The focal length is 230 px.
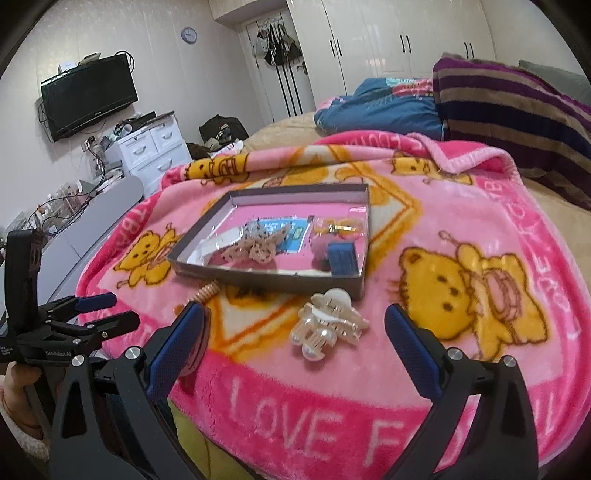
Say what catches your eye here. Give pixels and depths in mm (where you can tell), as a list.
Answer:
- pink blanket (424, 259): 271 mm
- shallow box (364, 240)

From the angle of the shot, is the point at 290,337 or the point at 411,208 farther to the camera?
the point at 411,208

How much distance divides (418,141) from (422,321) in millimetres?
493

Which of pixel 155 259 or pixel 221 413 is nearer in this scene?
pixel 221 413

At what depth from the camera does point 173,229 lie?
493mm

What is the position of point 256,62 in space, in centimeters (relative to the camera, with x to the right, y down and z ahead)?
(-57.0, -271.8, 257.7)

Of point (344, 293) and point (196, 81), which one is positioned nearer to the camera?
point (344, 293)

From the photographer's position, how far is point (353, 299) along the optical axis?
253 millimetres

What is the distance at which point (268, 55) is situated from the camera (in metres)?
2.397

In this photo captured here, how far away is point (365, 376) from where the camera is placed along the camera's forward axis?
179 millimetres

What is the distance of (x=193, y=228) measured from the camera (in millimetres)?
399

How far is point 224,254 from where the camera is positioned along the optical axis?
31.7 centimetres

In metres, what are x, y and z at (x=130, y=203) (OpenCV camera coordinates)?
(-0.994, -0.242, 1.098)

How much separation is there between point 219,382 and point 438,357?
0.735 feet

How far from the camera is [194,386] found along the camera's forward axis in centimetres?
20.4

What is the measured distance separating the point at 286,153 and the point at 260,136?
0.736m

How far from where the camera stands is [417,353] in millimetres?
74

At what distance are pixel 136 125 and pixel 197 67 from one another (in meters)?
1.304
